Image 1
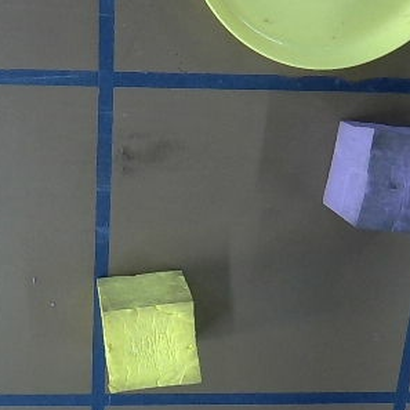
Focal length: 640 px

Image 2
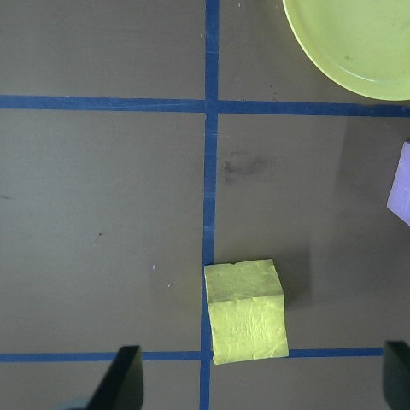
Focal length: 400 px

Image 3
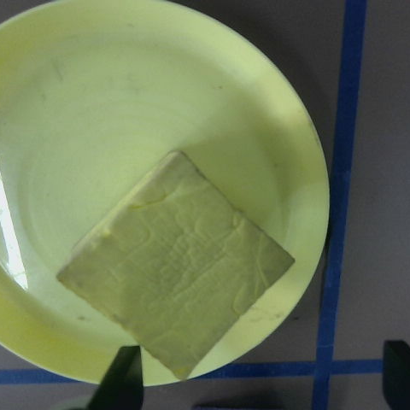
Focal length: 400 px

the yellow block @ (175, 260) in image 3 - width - 2.6 inches
